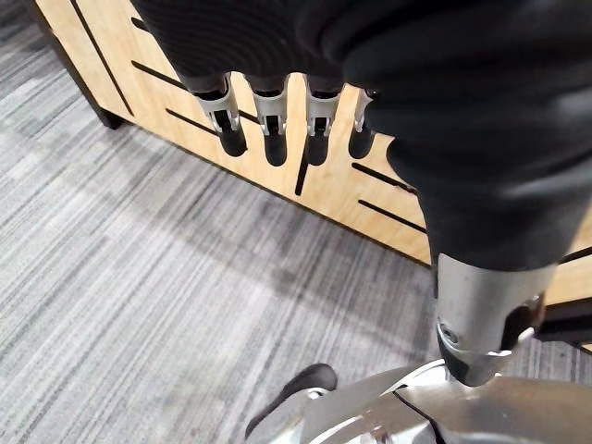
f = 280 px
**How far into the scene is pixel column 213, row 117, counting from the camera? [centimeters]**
13.1 cm

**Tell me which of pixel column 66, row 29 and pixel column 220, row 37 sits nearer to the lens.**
pixel column 220, row 37

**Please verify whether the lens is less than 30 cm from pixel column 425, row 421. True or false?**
true

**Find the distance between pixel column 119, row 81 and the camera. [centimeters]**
61.5 cm

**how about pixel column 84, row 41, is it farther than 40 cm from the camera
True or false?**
true

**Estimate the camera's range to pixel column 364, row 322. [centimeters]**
67.0 cm

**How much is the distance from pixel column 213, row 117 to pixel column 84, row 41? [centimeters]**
66.2 cm

